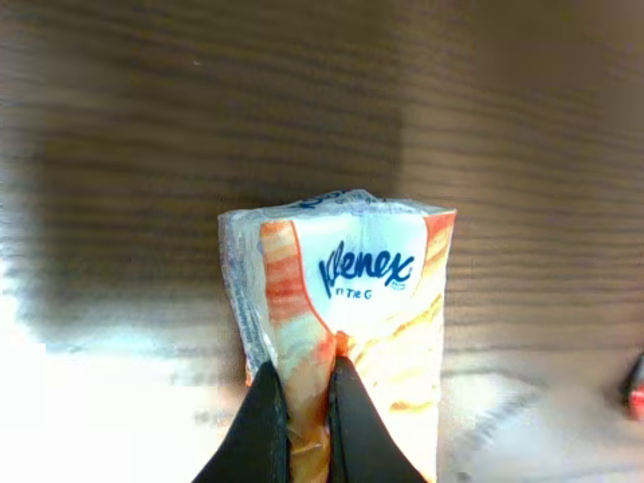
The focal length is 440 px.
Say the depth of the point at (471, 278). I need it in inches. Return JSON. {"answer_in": 6.2}
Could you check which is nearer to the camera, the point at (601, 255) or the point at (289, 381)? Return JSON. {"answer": "point at (289, 381)"}
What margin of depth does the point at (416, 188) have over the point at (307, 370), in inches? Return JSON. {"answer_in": 2.1}
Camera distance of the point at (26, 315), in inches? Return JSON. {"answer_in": 3.8}
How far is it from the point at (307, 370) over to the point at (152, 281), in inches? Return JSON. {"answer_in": 1.9}
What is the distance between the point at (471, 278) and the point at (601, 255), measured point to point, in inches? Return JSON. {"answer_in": 2.8}
